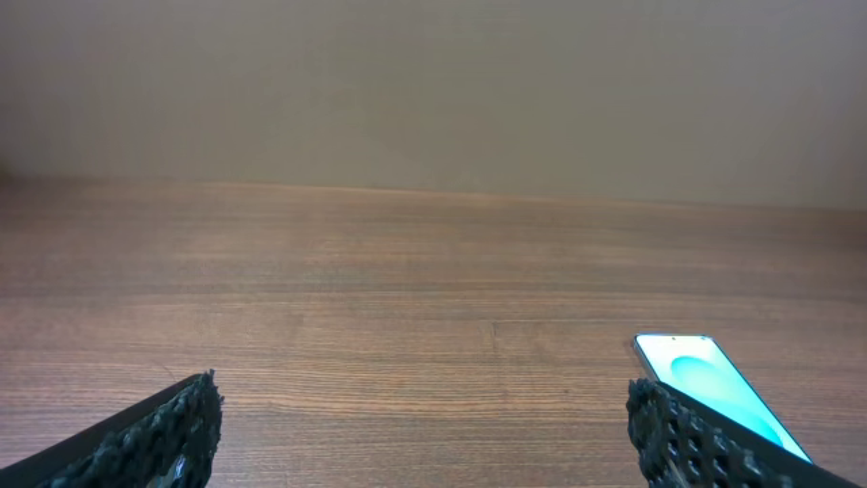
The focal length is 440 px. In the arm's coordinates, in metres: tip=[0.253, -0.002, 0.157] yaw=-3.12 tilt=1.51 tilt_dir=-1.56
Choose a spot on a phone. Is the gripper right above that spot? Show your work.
Phone: pixel (687, 363)
Going straight down, the gripper lands: below the image
Error right in the image: about 0.212 m
Error up in the image: about 0.188 m
Image right, in the arm's axes = (cos(yaw), sin(yaw)) = (cos(-3.12), sin(-3.12)) = (-1.000, -0.022)
Image up, in the arm's axes = (-sin(yaw), cos(yaw)) = (0.022, -1.000)
Move = error right * image right + error up * image up = 0.212 * (-1.000, -0.022) + 0.188 * (0.022, -1.000) = (-0.208, -0.193) m
Target = tip + move = (0.253, -0.002) + (-0.208, -0.193) = (0.045, -0.195) m
Distance to move = sqrt((-0.208)^2 + (-0.193)^2) = 0.284 m
Lined up (within 0.02 m)? 0.284 >= 0.02, so no
